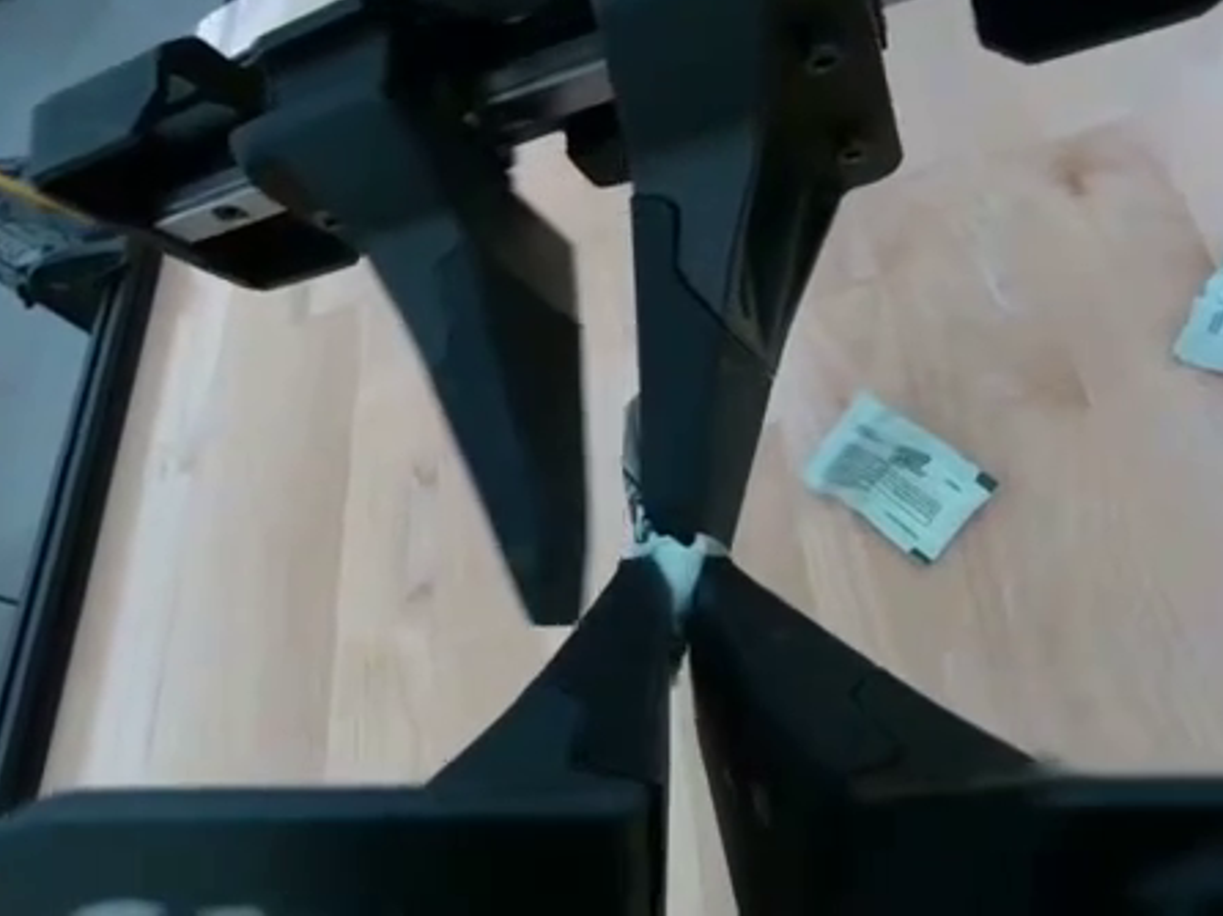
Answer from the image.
For the pale green packet at (887, 464), is its width over 60 mm?
Nope.

What is the longest dimension of the pale green packet at (887, 464)?
Approximately 50 mm.

